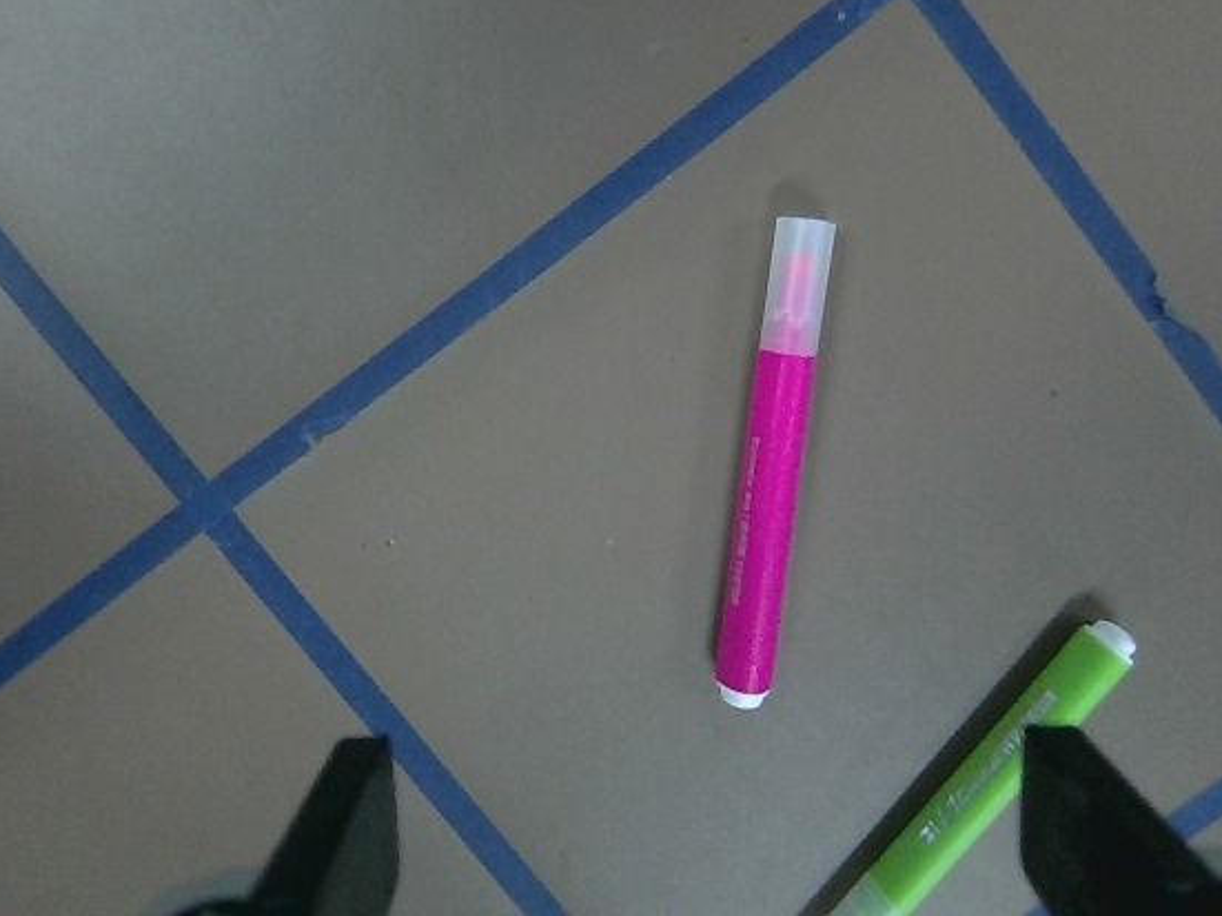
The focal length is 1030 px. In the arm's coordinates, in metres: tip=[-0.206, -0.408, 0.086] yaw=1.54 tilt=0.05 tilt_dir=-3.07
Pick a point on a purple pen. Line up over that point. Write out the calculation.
Purple pen: pixel (770, 466)
Going straight down, the gripper lands at: (675, 581)
Error right in the picture ≈ 0.024 m
Error up in the picture ≈ 0.031 m
Picture right, in the arm's axes = (cos(yaw), sin(yaw)) = (cos(1.54), sin(1.54)) = (0.031, 1.000)
Picture up, in the arm's axes = (-sin(yaw), cos(yaw)) = (-1.000, 0.031)
Move = error right × picture right + error up × picture up = 0.024 × (0.031, 1.000) + 0.031 × (-1.000, 0.031) = (-0.030, 0.025) m
New position = tip + move = (-0.206, -0.408) + (-0.030, 0.025) = (-0.236, -0.383) m
Length of the move = √((-0.030)² + 0.025²) = 0.039 m
Lined up to begin with (within 0.02 m)? 0.039 ≥ 0.02, so no
